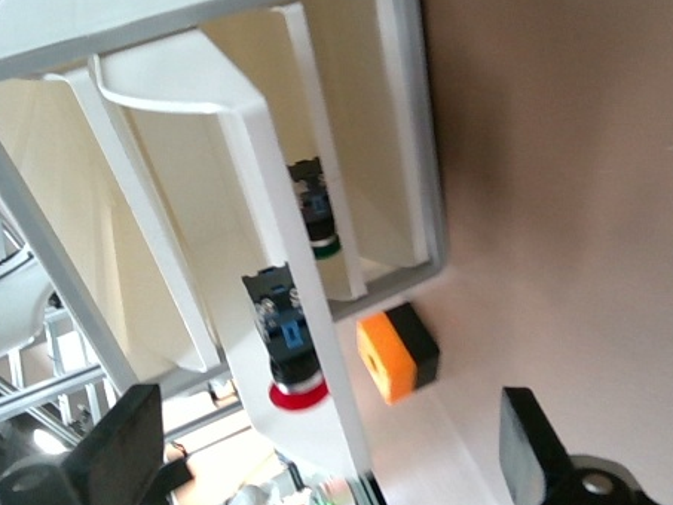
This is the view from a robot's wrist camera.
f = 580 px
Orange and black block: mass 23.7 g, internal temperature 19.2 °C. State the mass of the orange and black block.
The orange and black block has a mass of 23.7 g.
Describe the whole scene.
A pale bin with white dividers holds two dark push-button parts, one with a red end and one with a green end. An orange and black block sits just outside it on a plain pinkish-brown surface. Black gripper fingers show at the bottom edge, and metal frames and clutter can be seen at the lower left.
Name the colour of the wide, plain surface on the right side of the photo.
It is a pinkish brown.
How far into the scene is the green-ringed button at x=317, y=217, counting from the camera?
17.6 inches
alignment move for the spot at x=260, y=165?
left by 1.3 inches and up by 2.8 inches
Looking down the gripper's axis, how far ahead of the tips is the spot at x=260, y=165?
3.0 inches
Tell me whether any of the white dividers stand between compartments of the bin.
Yes, they do.
